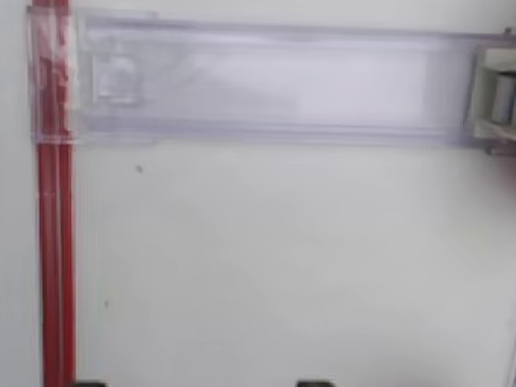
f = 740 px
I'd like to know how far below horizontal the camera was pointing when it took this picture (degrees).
approximately 73°
